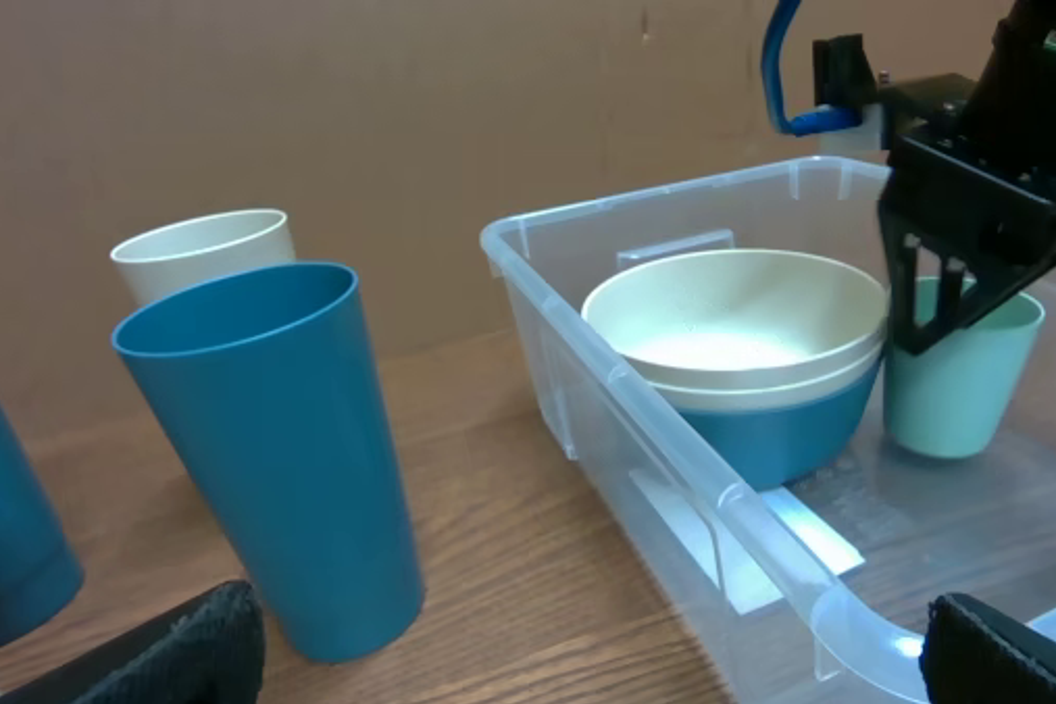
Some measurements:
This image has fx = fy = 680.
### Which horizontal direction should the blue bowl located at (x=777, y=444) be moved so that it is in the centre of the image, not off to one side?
left

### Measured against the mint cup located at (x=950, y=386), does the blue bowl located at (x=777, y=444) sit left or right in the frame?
left

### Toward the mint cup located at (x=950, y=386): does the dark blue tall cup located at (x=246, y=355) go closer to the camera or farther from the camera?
farther

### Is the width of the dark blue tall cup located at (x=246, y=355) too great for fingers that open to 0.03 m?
yes

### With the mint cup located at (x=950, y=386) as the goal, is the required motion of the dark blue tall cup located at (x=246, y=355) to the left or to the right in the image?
right

